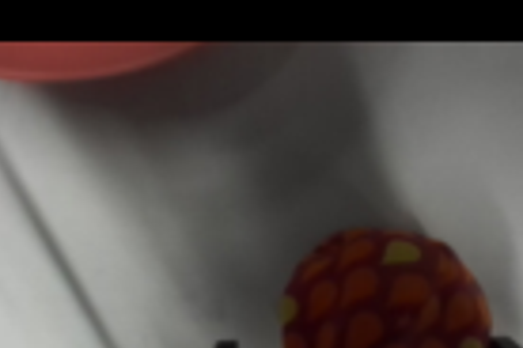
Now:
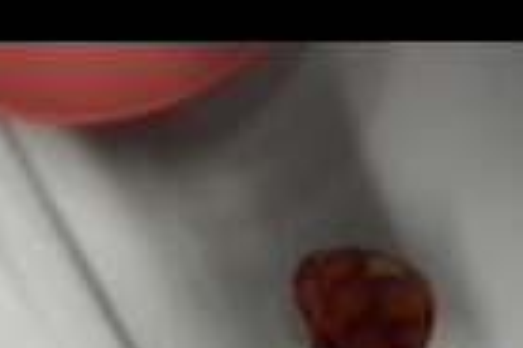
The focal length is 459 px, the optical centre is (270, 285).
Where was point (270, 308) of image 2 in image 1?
[263, 299]
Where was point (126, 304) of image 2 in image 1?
[102, 292]
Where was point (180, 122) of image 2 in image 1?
[161, 86]
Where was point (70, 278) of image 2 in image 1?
[38, 261]
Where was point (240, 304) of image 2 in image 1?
[229, 294]
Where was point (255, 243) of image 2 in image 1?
[247, 227]
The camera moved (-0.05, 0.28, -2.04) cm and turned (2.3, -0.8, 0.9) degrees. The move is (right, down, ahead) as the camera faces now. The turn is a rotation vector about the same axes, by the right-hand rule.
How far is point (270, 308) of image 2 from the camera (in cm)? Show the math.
Same point in image 1: (263, 299)
Lens distortion: small
Corrected for the turn = (263, 299) rotated by (-2.3, 0.8, -0.9) degrees = (270, 318)
Parallax in y = 318 - 308 = 10 px
Pixels from centre = 318 - 285 = 33 px
Depth = (focal length × move down - pixels from centre × move ahead) / parallax = (459 × 0.28 - 33 × (-2.04)) / 10 = (128.52 - (-67.32)) / 10 = 195.84 / 10 = 19.6 cm
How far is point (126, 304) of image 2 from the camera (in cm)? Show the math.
Same point in image 1: (102, 292)
Lens distortion: small
Corrected for the turn = (102, 292) rotated by (-2.3, 0.8, -0.9) degrees = (109, 313)
Parallax in x = 109 - 126 = -17 px
Pixels from centre = 109 - 270 = -161 px
Depth = (focal length × move right - pixels from centre × move ahead) / parallax = (459 × (-0.05) - (-161) × (-2.04)) / (-17) = (-22.95 - 328.44) / (-17) = -351.39 / (-17) = 20.7 cm
